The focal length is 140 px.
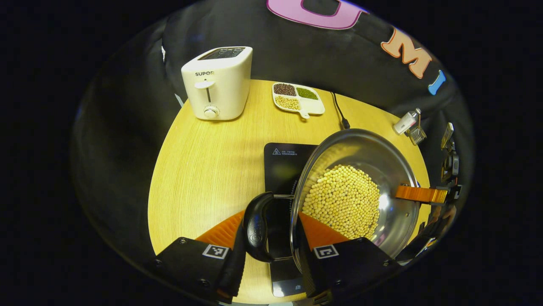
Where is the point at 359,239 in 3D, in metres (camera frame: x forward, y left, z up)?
(0.068, -0.068, -0.073)

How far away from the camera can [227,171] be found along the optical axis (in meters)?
0.225

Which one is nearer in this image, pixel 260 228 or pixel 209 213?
pixel 260 228

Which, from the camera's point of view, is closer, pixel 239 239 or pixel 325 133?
pixel 239 239

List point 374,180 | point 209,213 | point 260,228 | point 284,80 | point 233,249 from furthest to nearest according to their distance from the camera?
point 284,80, point 374,180, point 209,213, point 260,228, point 233,249

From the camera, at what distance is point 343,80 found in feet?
1.325

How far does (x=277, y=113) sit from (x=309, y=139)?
0.103m

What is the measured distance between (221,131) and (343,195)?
28.0 centimetres

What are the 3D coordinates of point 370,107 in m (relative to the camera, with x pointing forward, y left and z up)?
(0.450, -0.449, 0.246)

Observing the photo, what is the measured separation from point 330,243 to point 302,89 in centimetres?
43.6

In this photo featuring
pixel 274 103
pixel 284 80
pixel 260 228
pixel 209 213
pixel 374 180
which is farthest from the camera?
pixel 284 80

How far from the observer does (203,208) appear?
0.615 feet

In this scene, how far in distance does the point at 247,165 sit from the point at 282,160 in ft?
0.200

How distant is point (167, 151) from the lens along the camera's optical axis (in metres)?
0.218

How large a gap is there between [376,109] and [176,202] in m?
0.798

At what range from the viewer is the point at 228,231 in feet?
0.340

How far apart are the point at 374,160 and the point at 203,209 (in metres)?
0.342

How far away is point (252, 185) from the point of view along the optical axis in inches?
8.61

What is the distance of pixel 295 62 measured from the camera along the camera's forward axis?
35.5 cm

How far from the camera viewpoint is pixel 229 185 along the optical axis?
214 millimetres

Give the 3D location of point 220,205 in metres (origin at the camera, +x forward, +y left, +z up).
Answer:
(0.196, 0.082, -0.091)

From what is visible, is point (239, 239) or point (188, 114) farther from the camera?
point (188, 114)

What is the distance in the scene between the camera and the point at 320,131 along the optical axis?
0.303 metres
